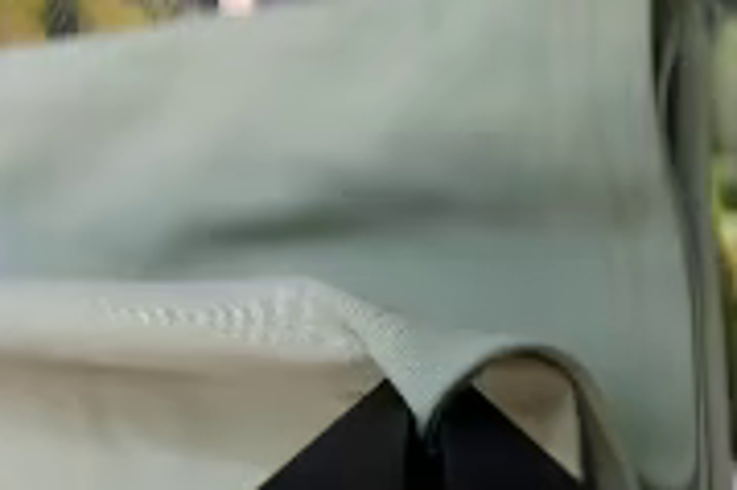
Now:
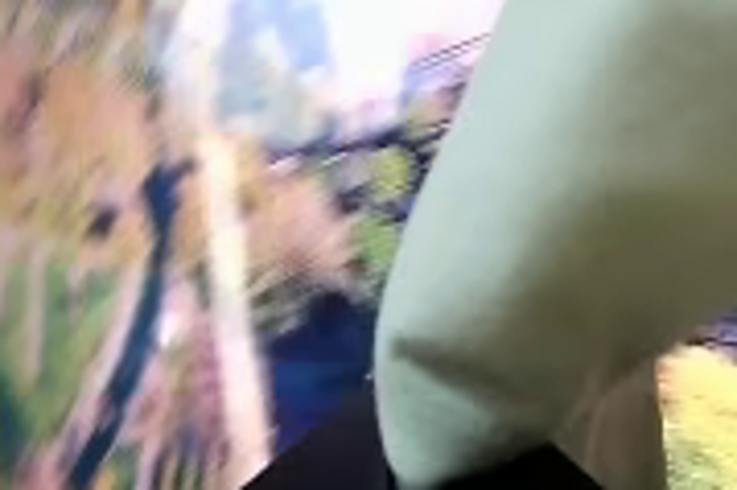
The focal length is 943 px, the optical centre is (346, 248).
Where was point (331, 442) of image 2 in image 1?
on the gripper
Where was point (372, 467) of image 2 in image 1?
on the gripper
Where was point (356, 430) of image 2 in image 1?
on the gripper
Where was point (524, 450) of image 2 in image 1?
on the gripper
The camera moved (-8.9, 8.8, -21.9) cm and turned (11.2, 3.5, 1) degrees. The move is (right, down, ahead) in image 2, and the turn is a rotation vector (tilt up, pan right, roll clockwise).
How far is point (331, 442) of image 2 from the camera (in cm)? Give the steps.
Same point in image 1: it moves with the camera, so can't triangulate
Estimated depth ≈ 13.0 cm
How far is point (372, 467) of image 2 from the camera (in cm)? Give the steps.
Same point in image 1: it moves with the camera, so can't triangulate
Estimated depth ≈ 12.4 cm
